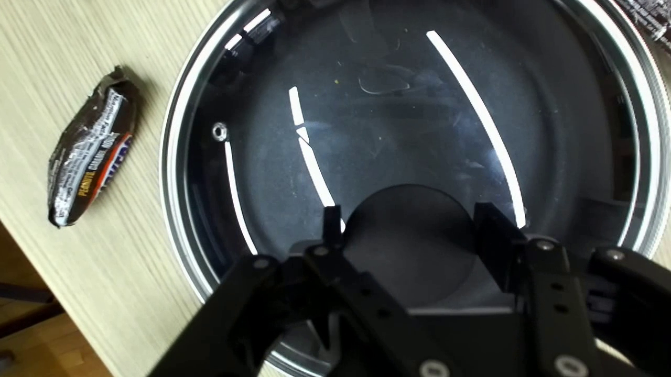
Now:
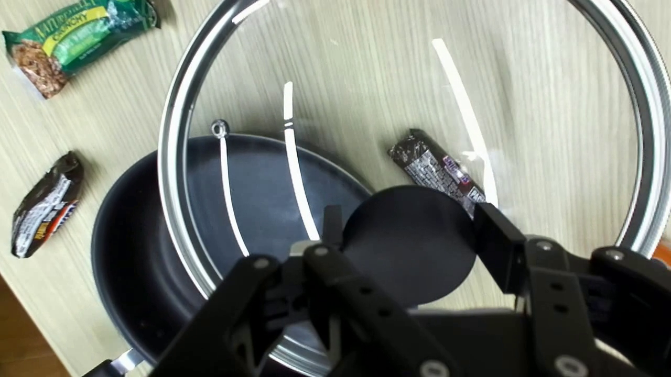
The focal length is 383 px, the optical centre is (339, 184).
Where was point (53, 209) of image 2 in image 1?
[101, 148]
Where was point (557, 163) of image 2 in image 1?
out of view
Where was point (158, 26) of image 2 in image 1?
out of view
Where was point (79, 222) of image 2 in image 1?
[132, 173]
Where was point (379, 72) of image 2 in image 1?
out of view
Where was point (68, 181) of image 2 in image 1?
[119, 97]
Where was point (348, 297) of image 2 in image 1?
on the gripper
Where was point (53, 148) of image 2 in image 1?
[94, 70]
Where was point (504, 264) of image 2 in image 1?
on the gripper
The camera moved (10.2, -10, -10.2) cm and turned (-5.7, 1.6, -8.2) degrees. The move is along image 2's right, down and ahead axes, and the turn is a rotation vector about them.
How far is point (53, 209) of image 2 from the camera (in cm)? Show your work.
In image 1: (101, 148)
Lens distortion: small
Corrected for the turn = (101, 148) rotated by (5.7, -1.6, 8.2) degrees = (92, 72)
Parallax in y = 72 − 209 = -137 px
Pixels from centre = 72 − 184 = -112 px
Depth = (focal length × move down − pixels from centre × move ahead) / parallax = (383 × (-10) − (-112) × (-10.2)) / (-137) = (-3830 − 1142.4) / (-137) = -4972.4 / (-137) = 36.3 cm
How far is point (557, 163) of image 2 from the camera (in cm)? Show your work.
In image 1: out of view, so can't triangulate
Depth ≈ 31.5 cm
